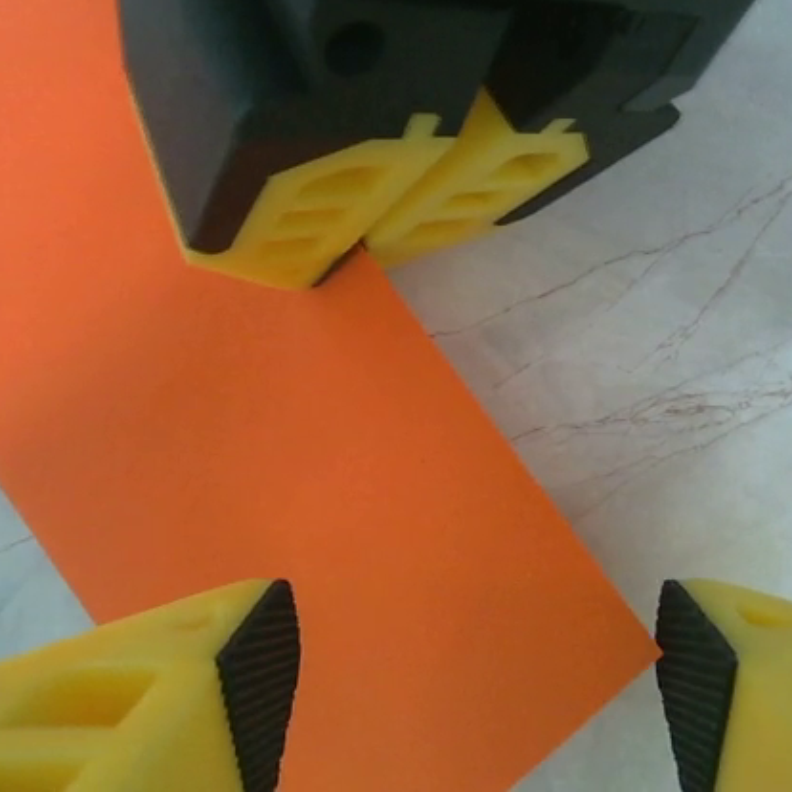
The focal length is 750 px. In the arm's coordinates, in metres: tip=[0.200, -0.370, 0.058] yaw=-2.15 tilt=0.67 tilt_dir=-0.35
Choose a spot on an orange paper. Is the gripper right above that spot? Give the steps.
Orange paper: pixel (194, 429)
Going straight down, the gripper lands at: (512, 580)
Offset right in the image ≈ -0.061 m
Offset up in the image ≈ 0.027 m
Image right, in the arm's axes = (cos(yaw), sin(yaw)) = (cos(-2.15), sin(-2.15)) = (-0.547, -0.837)
Image up, in the arm's axes = (-sin(yaw), cos(yaw)) = (0.837, -0.547)
Move = offset right × image right + offset up × image up = -0.061 × (-0.547, -0.837) + 0.027 × (0.837, -0.547) = (0.056, 0.036) m
Target = tip + move = (0.200, -0.370) + (0.056, 0.036) = (0.256, -0.334) m
Distance to move = √(0.056² + 0.036²) = 0.067 m
Lined up (within 0.02 m)? 0.067 ≥ 0.02, so no
